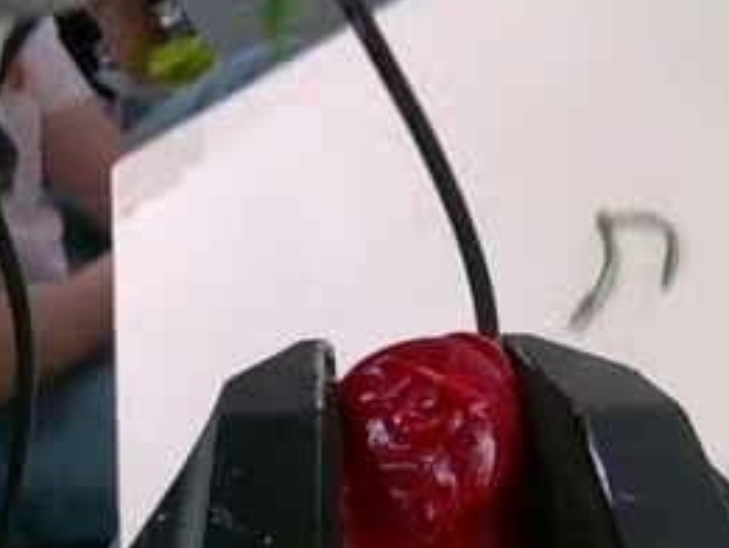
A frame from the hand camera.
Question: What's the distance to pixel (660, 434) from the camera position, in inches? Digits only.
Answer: 2.9

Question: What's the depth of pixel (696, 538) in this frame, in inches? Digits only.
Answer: 2.6

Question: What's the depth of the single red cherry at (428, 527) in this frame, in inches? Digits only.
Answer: 3.1

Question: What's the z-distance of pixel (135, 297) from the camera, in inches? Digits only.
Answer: 19.4

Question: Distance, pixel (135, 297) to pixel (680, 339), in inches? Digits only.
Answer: 10.3

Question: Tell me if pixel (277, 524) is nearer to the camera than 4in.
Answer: Yes

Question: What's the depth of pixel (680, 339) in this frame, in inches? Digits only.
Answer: 12.5

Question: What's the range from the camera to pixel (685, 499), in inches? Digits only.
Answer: 2.7

